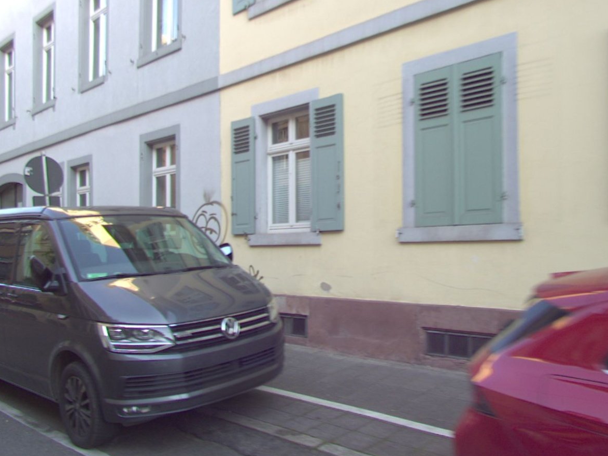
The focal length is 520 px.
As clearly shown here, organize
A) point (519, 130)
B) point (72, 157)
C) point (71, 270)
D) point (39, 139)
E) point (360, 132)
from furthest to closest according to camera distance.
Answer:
point (39, 139) → point (72, 157) → point (360, 132) → point (519, 130) → point (71, 270)

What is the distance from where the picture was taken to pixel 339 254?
6.87 m

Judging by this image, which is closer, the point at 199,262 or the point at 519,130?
the point at 199,262

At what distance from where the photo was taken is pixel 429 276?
19.6 ft

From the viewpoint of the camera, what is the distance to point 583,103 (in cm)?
497

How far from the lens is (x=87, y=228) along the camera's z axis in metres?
4.63

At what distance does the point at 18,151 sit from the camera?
1430cm

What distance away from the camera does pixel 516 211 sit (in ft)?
17.5

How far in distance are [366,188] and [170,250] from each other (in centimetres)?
275

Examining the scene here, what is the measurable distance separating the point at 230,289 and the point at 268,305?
1.26ft

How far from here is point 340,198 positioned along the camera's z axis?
6.82 metres

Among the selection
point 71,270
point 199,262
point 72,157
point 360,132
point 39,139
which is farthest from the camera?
point 39,139

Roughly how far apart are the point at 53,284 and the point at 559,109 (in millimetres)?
4874

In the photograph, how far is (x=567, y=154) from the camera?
16.5 feet

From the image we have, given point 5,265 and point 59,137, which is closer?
point 5,265

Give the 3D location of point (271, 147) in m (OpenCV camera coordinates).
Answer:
(-0.49, -1.21, 8.04)

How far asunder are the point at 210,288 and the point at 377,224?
9.12 ft

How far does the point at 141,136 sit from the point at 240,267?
6056 millimetres

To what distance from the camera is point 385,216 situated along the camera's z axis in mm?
6385

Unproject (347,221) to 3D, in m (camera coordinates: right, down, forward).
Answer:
(0.57, -0.08, 6.78)

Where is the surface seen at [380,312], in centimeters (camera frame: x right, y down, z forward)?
(95, 102, 636)

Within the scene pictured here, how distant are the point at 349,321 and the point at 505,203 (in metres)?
2.43

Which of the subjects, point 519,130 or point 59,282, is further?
point 519,130
